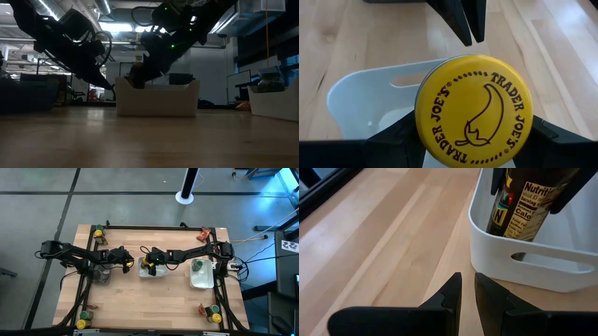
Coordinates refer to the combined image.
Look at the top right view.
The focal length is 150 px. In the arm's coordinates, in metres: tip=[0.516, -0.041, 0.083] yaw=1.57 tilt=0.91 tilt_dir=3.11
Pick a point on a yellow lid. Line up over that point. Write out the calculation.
Yellow lid: pixel (474, 109)
Spot straight below the gripper: (462, 108)
Gap right in the picture ≈ 0.000 m
Gap up in the picture ≈ -0.017 m
Picture right, in the arm's axes = (cos(yaw), sin(yaw)) = (cos(1.57), sin(1.57)) = (0.001, 1.000)
Picture up, in the arm's axes = (-sin(yaw), cos(yaw)) = (-1.000, 0.001)
Move = gap right × picture right + gap up × picture up = 0.000 × (0.001, 1.000) + (-0.017) × (-1.000, 0.001) = (0.017, 0.000) m
Goal = tip + move = (0.516, -0.041) + (0.017, 0.000) = (0.533, -0.041) m
Length of the move = √(0.017² + 0.000²) = 0.017 m
Already lined up (within 0.02 m)? 0.017 < 0.02, so yes
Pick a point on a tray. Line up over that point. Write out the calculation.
Tray: pixel (350, 100)
Spot straight below the gripper: (462, 108)
Gap right in the picture ≈ -0.089 m
Gap up in the picture ≈ 0.010 m
Picture right, in the arm's axes = (cos(yaw), sin(yaw)) = (cos(1.57), sin(1.57)) = (0.001, 1.000)
Picture up, in the arm's axes = (-sin(yaw), cos(yaw)) = (-1.000, 0.001)
Move = gap right × picture right + gap up × picture up = -0.089 × (0.001, 1.000) + 0.010 × (-1.000, 0.001) = (-0.010, -0.089) m
Goal = tip + move = (0.516, -0.041) + (-0.010, -0.089) = (0.506, -0.130) m
Length of the move = √((-0.010)² + (-0.089)²) = 0.090 m
Already lined up (within 0.02 m)? 0.090 ≥ 0.02, so no
